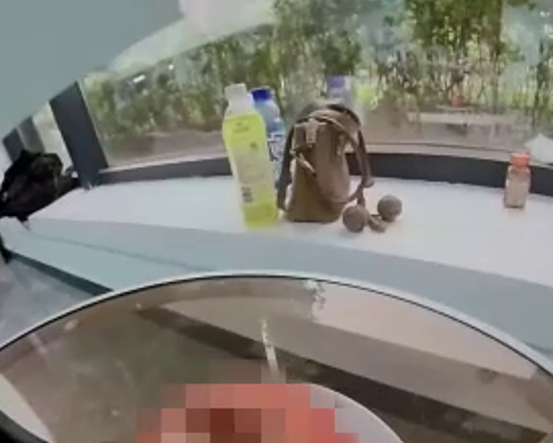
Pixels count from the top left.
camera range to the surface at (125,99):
122.1cm.
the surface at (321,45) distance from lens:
80.1cm.
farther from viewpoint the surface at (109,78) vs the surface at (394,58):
The surface at (109,78).
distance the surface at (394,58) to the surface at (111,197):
98.7cm.
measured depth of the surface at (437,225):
49.8cm.
